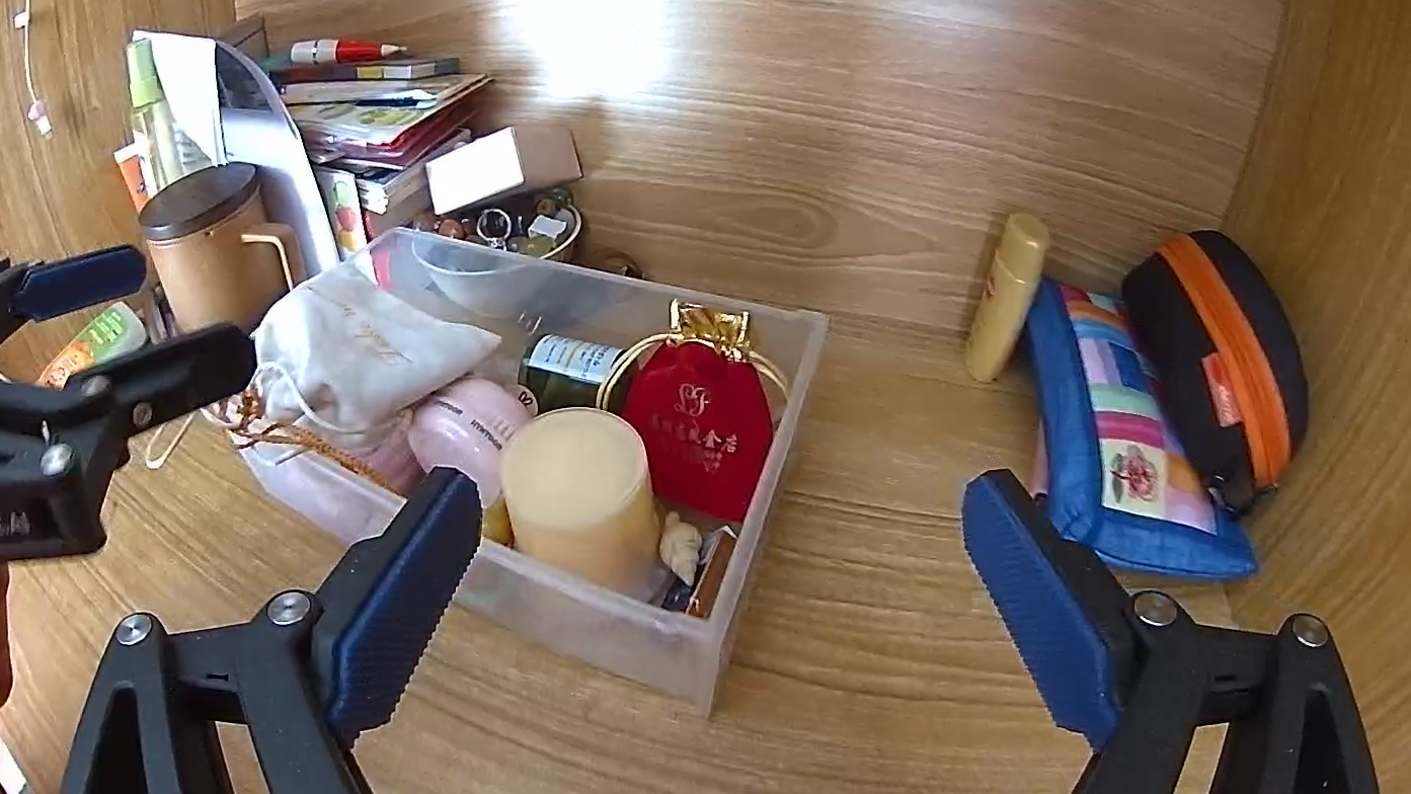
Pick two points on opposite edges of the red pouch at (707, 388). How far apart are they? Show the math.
Actual size ≈ 8.5 cm
Edges: (671, 502), (731, 315)
Apparent size = √((731 - 671)² + (502 - 315)²) = 196 px
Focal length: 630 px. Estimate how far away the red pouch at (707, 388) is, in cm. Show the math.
Depth = focal length · actual size / apparent size = 630 · 8.5 / 196 = 27.3 cm
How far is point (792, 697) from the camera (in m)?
0.20
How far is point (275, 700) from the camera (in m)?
0.05
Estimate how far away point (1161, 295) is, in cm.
26.8
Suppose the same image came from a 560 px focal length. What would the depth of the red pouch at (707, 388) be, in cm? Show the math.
Depth = focal length · actual size / apparent size = 560 · 8.5 / 196 = 24.3 cm
